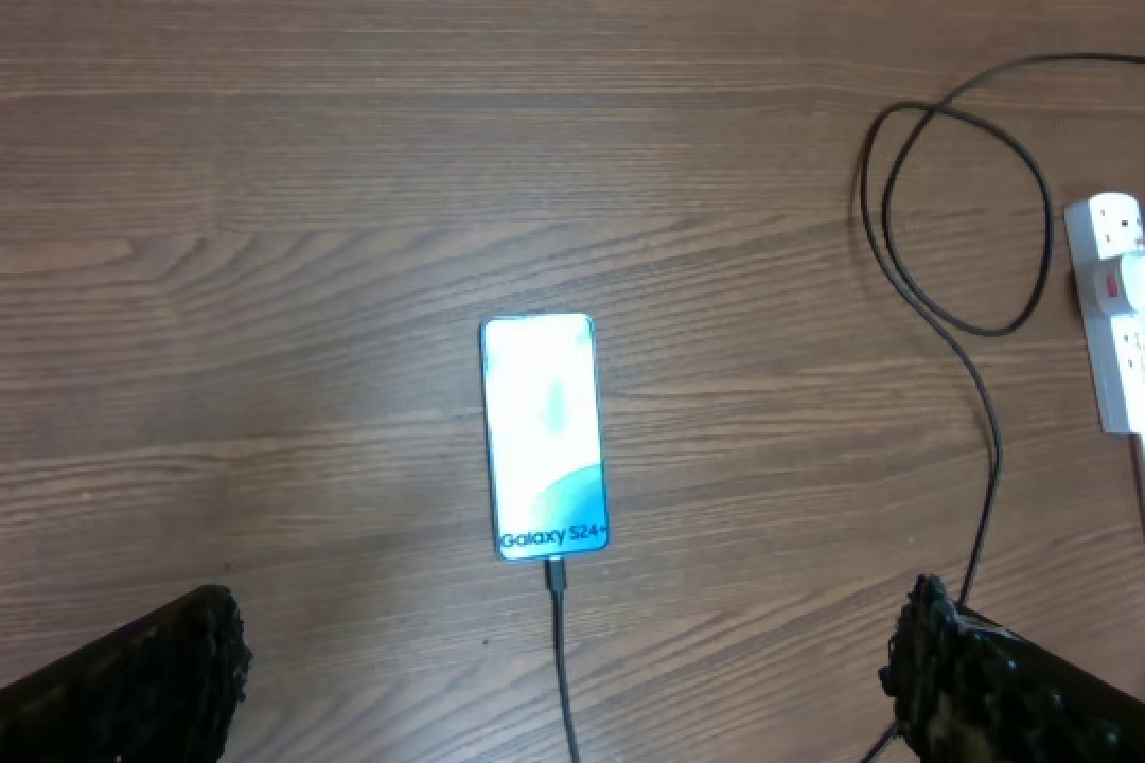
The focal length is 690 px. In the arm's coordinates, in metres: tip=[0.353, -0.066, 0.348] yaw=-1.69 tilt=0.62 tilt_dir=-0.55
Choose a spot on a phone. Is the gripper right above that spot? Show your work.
Phone: pixel (539, 348)
Where the gripper would land: (414, 490)
Gap right in the picture: about 0.077 m
Gap up in the picture: about 0.093 m
Picture right, in the arm's axes = (cos(yaw), sin(yaw)) = (cos(-1.69), sin(-1.69)) = (-0.119, -0.993)
Picture up, in the arm's axes = (-sin(yaw), cos(yaw)) = (0.993, -0.119)
Move = gap right * picture right + gap up * picture up = 0.077 * (-0.119, -0.993) + 0.093 * (0.993, -0.119) = (0.083, -0.088) m
New position = tip + move = (0.353, -0.066) + (0.083, -0.088) = (0.436, -0.154) m
Distance to move = sqrt(0.083^2 + (-0.088)^2) = 0.121 m
Lined up (within 0.02 m)? 0.121 >= 0.02, so no
